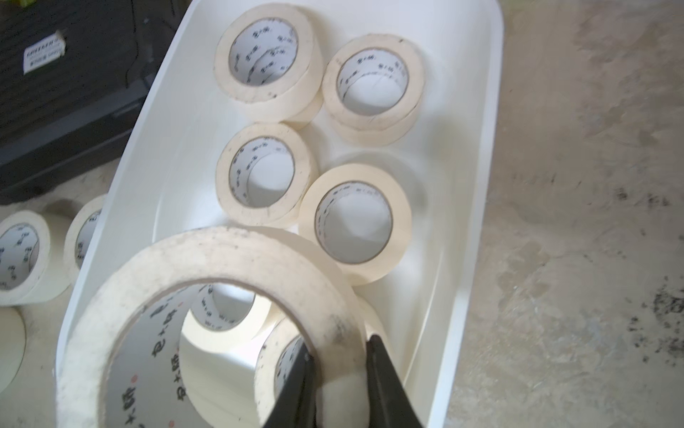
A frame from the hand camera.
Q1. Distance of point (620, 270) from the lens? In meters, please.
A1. 0.232 m

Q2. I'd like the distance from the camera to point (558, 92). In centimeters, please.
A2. 27.4 cm

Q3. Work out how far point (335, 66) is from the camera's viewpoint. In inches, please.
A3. 11.0 in

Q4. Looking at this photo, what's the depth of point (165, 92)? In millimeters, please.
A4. 257 mm

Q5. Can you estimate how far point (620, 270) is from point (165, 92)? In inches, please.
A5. 19.3 in

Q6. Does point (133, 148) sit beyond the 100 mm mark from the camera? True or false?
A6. true

